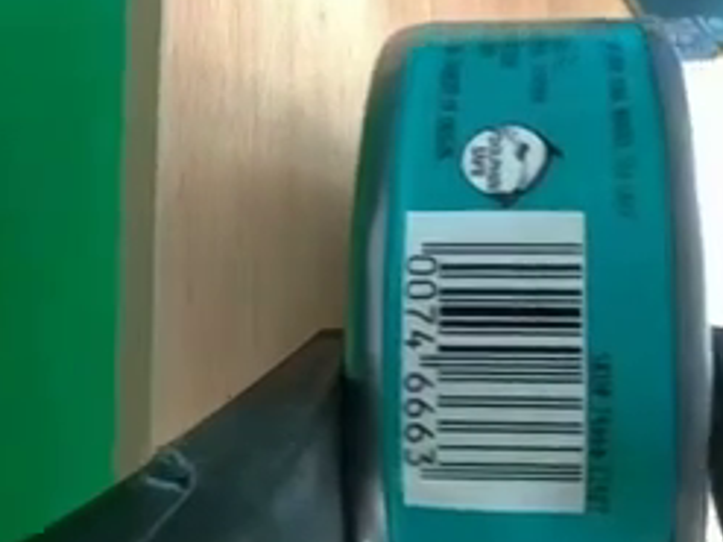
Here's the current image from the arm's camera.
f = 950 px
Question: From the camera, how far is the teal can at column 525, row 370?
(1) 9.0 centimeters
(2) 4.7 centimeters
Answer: 1

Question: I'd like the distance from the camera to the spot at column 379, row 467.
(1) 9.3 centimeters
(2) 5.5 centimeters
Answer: 1

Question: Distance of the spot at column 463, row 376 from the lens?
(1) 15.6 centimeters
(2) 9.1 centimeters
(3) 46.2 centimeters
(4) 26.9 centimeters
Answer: 2

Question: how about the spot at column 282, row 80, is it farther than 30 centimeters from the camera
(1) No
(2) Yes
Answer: 1

